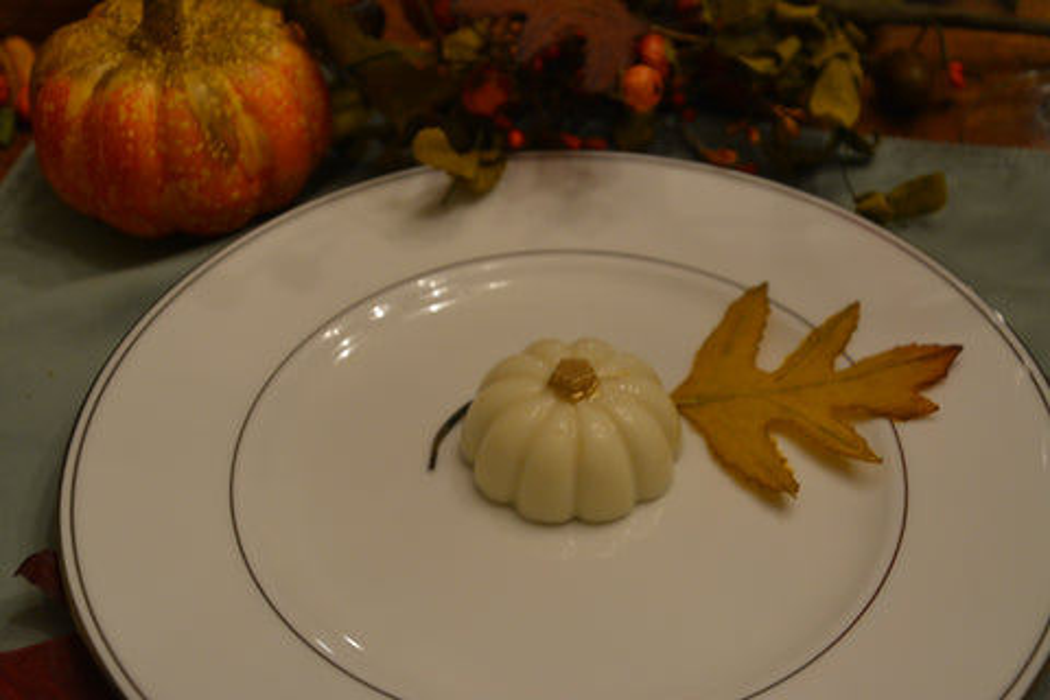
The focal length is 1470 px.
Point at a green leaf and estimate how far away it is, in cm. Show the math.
Pixel: (906, 200)
Edges: (858, 211), (946, 189)
Size in pixels = √((946 − 858)² + (211 − 189)²) = 91 px
Real size ≈ 3.2 cm
Distance = focal length × real size / size in pixels = 1470 × 3.2 / 91 = 51.7 cm
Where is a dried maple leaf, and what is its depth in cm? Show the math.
Pixel: (799, 390)
Edges: (674, 401), (946, 372)
Size in pixels = √((946 − 674)² + (401 − 372)²) = 274 px
Real size ≈ 8.2 cm
Distance = focal length × real size / size in pixels = 1470 × 8.2 / 274 = 44.0 cm
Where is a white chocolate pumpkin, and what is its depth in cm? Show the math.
Pixel: (572, 432)
Edges: (462, 432), (681, 434)
Size in pixels = √((681 − 462)² + (434 − 432)²) = 219 px
Real size ≈ 6.3 cm
Distance = focal length × real size / size in pixels = 1470 × 6.3 / 219 = 42.3 cm
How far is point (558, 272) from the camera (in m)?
0.499
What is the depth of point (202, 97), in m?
0.484
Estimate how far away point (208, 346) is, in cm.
45.7
